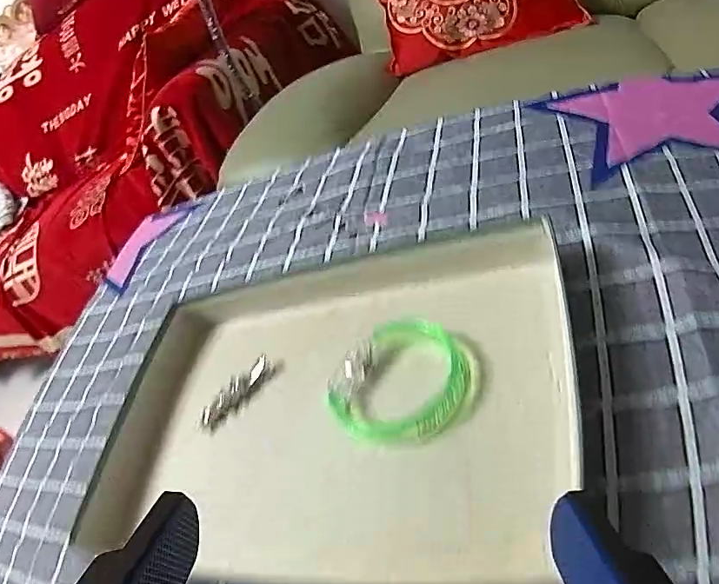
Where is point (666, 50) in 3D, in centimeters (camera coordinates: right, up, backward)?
(45.5, 38.2, -65.6)

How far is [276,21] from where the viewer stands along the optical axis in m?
1.346

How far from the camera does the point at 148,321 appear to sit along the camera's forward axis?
485 millimetres

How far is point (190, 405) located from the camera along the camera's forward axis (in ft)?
1.188

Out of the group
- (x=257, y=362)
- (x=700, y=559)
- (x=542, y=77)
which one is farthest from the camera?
(x=542, y=77)

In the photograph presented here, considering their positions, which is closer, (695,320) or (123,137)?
(695,320)

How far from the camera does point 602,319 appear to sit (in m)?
0.272

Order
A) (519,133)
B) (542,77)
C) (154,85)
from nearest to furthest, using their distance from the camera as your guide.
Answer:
1. (519,133)
2. (542,77)
3. (154,85)

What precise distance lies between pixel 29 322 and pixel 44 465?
1.327 metres

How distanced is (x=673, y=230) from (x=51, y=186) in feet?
6.707

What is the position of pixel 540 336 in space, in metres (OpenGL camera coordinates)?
(0.099, -0.023, -0.280)

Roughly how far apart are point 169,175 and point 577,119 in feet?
2.838

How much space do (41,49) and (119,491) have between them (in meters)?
1.929

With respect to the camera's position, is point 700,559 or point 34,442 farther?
point 34,442

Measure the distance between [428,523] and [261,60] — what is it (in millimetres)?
1222

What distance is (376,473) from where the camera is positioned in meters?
0.260

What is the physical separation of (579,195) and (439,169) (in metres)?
0.137

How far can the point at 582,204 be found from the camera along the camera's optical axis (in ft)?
1.129

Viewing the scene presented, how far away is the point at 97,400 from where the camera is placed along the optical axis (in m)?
0.429

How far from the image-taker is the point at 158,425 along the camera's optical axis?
0.358m

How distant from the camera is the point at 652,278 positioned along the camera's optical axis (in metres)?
0.273

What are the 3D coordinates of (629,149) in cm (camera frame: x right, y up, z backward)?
(20.7, 11.6, -36.9)
